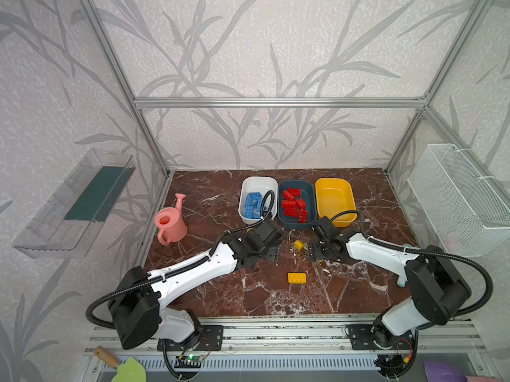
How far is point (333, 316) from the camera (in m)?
0.821
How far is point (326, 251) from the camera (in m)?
0.766
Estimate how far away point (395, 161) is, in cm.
119.4
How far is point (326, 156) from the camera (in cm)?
121.2
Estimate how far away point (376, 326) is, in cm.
68.2
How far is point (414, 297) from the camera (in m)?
0.477
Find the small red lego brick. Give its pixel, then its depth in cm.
(300, 203), 106.1 cm
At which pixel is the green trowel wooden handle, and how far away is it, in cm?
(108, 358), 70.2 cm
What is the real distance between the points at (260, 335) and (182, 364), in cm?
25.2
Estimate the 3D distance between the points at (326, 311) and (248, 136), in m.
0.797
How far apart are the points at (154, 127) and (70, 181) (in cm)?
47.0
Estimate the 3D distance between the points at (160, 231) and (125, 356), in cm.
39.2
